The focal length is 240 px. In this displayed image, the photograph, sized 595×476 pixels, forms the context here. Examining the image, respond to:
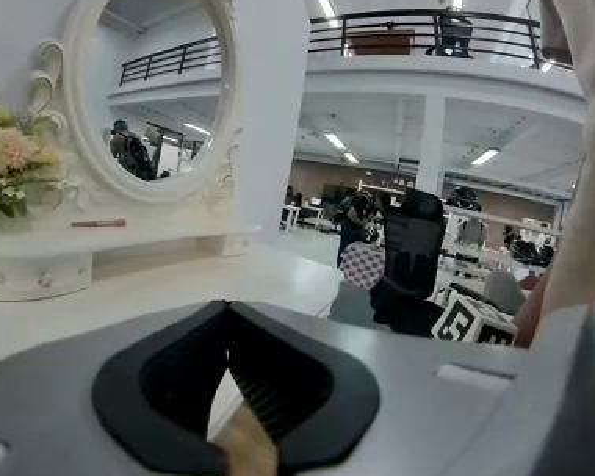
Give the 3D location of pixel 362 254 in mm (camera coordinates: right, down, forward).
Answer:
(899, 236, 3416)

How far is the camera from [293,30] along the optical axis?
98.0 centimetres

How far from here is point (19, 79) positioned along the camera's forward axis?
157 millimetres

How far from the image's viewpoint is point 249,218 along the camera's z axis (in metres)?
1.011

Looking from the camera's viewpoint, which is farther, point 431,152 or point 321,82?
point 321,82

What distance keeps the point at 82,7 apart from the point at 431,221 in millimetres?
2030

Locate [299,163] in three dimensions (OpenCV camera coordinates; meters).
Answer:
(0.115, -1.992, 6.263)

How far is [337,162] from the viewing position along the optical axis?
6314mm

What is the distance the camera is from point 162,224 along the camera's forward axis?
0.524 metres

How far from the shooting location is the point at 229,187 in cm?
78.9

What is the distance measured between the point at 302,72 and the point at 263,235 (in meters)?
0.993

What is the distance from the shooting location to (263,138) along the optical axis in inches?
37.40

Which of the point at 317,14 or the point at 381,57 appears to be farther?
the point at 317,14

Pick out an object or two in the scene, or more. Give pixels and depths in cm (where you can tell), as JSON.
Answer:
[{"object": "tabletop", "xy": [38, 329], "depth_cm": 19.3}, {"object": "oval mirror", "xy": [152, 79]}]

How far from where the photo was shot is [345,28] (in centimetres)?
286.8

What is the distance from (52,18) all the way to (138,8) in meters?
0.215

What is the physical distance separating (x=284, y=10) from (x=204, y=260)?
1.213 metres

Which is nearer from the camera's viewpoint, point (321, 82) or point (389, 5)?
point (321, 82)
